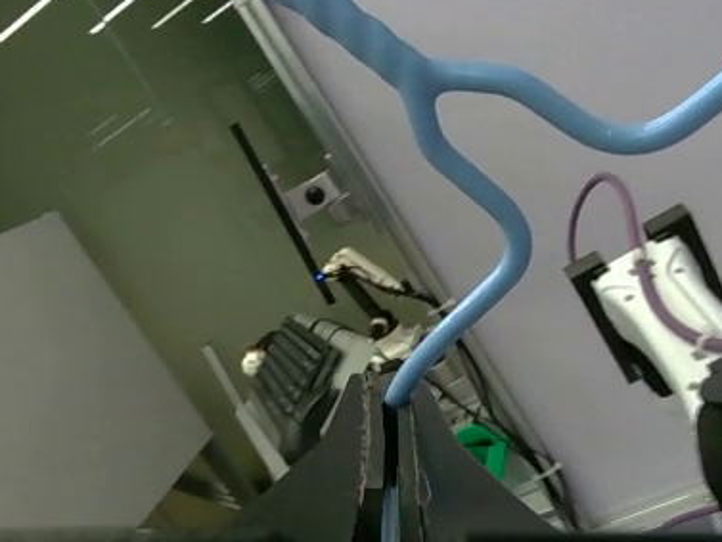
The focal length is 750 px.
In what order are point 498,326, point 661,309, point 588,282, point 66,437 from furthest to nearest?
1. point 66,437
2. point 498,326
3. point 588,282
4. point 661,309

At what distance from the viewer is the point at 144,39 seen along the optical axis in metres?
2.189

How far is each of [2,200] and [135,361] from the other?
2.249 feet

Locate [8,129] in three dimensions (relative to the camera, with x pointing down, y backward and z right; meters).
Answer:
(-0.445, -2.411, -1.105)

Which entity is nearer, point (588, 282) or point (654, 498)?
point (588, 282)

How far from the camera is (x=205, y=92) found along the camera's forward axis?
2200mm

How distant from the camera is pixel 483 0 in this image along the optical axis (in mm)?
808

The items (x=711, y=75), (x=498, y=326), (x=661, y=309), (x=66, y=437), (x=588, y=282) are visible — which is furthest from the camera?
(x=66, y=437)

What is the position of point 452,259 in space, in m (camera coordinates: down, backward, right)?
(-0.014, -0.925, 0.114)

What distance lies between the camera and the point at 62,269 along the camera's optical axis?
2.358 metres

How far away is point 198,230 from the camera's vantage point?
2375 millimetres

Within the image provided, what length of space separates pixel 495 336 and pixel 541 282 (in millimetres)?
93

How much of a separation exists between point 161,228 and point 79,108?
43.6 centimetres

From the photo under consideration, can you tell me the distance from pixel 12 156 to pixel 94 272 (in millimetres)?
448

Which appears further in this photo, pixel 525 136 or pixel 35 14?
pixel 35 14

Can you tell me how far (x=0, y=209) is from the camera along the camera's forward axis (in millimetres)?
2525

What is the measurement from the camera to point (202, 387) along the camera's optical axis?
2591 mm

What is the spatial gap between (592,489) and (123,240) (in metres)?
1.859

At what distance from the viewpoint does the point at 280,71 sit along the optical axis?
853mm

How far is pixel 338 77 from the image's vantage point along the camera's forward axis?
88.1 centimetres

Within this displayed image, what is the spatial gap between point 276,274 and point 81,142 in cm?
72.8

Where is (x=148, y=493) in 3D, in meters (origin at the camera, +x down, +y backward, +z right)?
(0.667, -2.280, -0.636)

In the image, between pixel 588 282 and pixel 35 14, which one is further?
pixel 35 14
